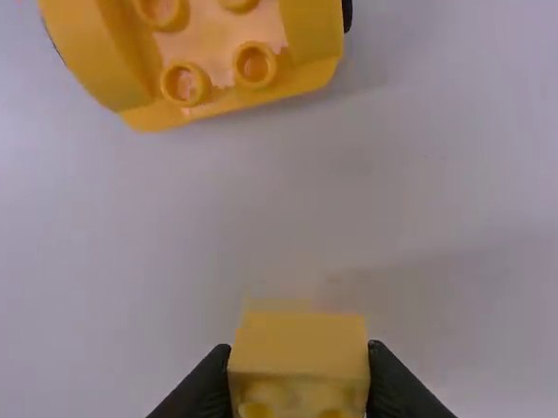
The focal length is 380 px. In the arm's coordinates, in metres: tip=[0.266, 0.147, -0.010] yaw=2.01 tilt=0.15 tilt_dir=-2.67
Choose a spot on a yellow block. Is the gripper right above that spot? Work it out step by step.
Yellow block: pixel (298, 341)
Where the gripper would land: (300, 363)
Gap right in the image ≈ 0.000 m
Gap up in the image ≈ 0.009 m
Image right, in the arm's axes = (cos(yaw), sin(yaw)) = (cos(2.01), sin(2.01)) = (-0.425, 0.905)
Image up, in the arm's axes = (-sin(yaw), cos(yaw)) = (-0.905, -0.425)
Move = gap right · image right + gap up · image up = 0.000 · (-0.425, 0.905) + 0.009 · (-0.905, -0.425) = (-0.008, -0.004) m
Goal = tip + move = (0.266, 0.147) + (-0.008, -0.004) = (0.258, 0.143) m
Length of the move = √((-0.008)² + (-0.004)²) = 0.009 m
Lined up (within 0.02 m)? 0.009 < 0.02, so yes
